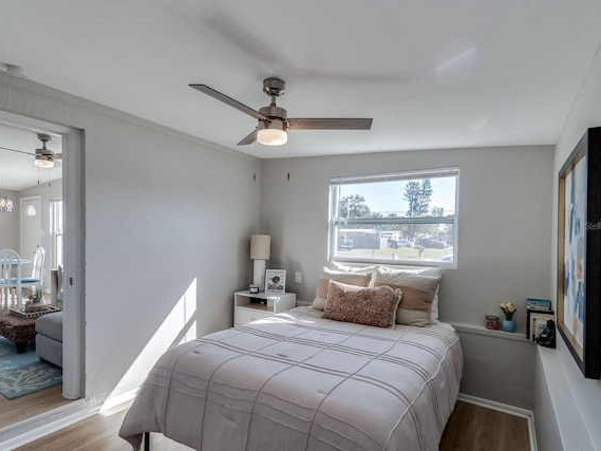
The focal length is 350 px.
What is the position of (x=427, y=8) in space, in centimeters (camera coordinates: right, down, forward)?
(48, -83, 137)

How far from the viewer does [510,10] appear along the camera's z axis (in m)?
1.36

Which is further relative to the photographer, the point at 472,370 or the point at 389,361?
the point at 472,370

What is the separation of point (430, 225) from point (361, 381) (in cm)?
218

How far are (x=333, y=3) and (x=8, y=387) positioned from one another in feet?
12.5

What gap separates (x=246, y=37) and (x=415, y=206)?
8.37 ft

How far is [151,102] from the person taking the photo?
2518mm

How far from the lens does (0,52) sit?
71.4 inches

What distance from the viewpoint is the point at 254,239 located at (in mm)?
4094

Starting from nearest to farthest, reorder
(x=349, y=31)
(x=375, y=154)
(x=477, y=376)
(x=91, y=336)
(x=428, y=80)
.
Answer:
(x=349, y=31), (x=428, y=80), (x=91, y=336), (x=477, y=376), (x=375, y=154)

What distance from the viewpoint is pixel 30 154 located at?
4.70 meters

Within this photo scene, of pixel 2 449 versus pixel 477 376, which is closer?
pixel 2 449

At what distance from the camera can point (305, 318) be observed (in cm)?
314

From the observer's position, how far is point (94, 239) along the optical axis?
262 centimetres

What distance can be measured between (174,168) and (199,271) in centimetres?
107

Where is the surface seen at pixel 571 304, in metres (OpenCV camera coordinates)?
(1.33, 0.39, 1.78)

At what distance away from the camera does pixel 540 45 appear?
160 cm

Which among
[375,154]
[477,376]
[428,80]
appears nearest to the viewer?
[428,80]

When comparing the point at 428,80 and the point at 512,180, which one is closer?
the point at 428,80

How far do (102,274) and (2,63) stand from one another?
1.49 m

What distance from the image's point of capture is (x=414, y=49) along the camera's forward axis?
5.51ft

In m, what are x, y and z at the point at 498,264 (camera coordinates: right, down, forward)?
(1.76, 0.35, 3.23)

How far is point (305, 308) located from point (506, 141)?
235 cm
